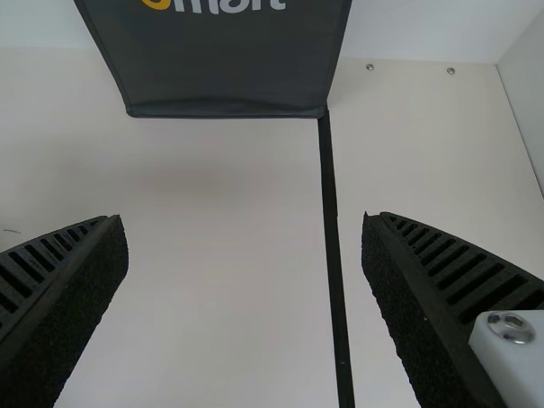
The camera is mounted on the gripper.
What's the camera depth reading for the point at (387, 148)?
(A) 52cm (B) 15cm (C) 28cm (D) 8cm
(A)
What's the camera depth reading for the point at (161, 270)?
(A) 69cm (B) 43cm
(B)
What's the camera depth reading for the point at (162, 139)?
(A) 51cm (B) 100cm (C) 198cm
(A)
